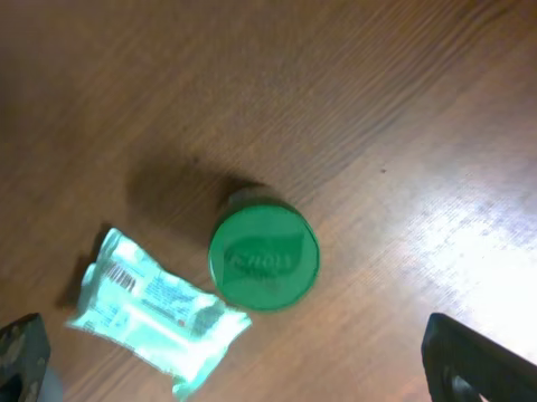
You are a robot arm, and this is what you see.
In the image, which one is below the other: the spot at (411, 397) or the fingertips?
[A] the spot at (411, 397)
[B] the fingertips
A

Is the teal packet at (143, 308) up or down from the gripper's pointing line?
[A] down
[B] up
A

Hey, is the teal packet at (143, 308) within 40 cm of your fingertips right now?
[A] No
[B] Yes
B

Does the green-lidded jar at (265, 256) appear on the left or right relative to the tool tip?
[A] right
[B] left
A

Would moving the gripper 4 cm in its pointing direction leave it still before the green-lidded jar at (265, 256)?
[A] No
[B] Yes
B

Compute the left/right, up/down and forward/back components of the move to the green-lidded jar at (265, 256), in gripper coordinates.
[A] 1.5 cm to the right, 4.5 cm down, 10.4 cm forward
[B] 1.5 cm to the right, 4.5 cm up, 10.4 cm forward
A

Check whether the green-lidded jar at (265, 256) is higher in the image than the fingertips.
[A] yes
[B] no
A

